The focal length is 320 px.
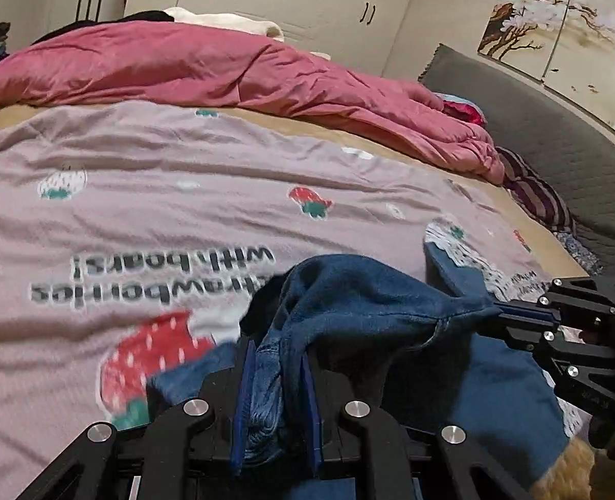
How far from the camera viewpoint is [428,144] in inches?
35.69

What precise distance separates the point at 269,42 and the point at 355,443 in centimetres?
88.8

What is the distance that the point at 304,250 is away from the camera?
329 mm

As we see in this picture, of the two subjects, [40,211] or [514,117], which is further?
[514,117]

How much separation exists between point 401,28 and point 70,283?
3.35 meters

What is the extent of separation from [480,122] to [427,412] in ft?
5.69

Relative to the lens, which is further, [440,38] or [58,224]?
[440,38]

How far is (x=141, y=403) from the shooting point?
0.16 metres

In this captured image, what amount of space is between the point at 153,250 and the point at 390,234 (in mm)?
310

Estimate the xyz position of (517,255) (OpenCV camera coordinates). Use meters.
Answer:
(0.467, 0.002, 0.585)

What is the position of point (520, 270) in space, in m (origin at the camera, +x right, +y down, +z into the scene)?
(0.440, 0.033, 0.538)

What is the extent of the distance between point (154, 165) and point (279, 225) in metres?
0.17

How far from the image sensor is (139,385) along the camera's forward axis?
16.7cm

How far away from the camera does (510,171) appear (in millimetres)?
1256

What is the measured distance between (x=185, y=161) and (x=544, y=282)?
28.79 inches

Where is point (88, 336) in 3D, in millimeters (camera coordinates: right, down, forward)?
(-152, 59, 176)

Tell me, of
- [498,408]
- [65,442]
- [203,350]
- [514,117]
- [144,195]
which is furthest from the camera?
[514,117]

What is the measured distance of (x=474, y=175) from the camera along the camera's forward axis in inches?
44.14

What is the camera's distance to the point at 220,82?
63.2 cm

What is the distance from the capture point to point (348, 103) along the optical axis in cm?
80.1

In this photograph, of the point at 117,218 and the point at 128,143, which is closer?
the point at 117,218

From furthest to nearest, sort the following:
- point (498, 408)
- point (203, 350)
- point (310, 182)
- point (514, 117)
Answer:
point (514, 117), point (310, 182), point (498, 408), point (203, 350)

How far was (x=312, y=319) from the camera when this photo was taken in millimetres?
118
